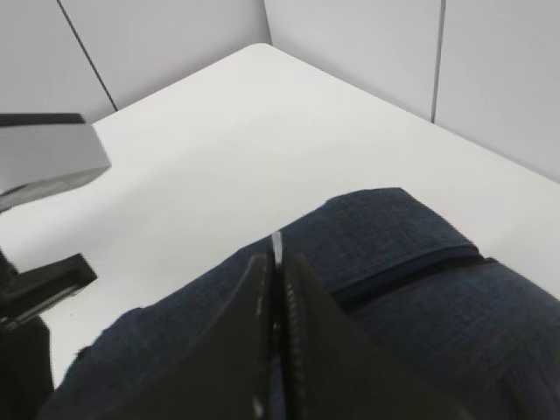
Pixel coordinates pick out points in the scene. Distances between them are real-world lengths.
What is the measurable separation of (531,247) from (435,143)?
0.172 meters

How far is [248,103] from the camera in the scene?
67.3 centimetres

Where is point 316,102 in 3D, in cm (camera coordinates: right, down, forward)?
(5.0, -13.5, 63.6)

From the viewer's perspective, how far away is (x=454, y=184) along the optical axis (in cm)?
46.8

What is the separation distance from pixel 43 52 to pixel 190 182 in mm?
310

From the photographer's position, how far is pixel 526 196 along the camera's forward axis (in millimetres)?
437

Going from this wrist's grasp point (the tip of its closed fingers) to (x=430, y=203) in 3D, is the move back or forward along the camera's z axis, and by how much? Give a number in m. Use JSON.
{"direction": "forward", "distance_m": 0.335}

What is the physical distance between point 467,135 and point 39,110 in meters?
0.627

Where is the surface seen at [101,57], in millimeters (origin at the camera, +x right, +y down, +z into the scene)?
(-286, -216, 686)

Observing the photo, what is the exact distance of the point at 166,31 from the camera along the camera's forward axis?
722 mm

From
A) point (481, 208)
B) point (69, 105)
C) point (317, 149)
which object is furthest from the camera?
point (69, 105)

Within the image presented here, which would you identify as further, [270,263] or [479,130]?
[479,130]

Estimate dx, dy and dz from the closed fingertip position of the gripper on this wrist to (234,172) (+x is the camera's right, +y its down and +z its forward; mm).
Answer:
(-61, -53, 438)

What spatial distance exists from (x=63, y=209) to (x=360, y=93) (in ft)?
1.458

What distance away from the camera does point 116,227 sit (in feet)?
1.745

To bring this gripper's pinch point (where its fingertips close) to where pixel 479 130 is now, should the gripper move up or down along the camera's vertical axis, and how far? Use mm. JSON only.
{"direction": "up", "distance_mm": 98}

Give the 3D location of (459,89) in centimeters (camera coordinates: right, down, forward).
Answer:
(20.2, -11.9, 49.3)

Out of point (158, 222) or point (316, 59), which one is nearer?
point (158, 222)

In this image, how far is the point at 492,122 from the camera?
1.565 feet

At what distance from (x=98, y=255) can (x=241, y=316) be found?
47.1 cm

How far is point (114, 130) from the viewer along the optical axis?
0.698 metres

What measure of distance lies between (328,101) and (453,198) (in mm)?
252

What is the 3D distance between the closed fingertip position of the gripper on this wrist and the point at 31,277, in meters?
0.179

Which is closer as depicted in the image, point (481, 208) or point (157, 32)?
point (481, 208)

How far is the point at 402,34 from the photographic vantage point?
1.728 ft

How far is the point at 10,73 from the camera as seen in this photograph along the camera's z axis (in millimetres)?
630

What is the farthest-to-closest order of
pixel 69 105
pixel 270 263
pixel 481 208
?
1. pixel 69 105
2. pixel 481 208
3. pixel 270 263
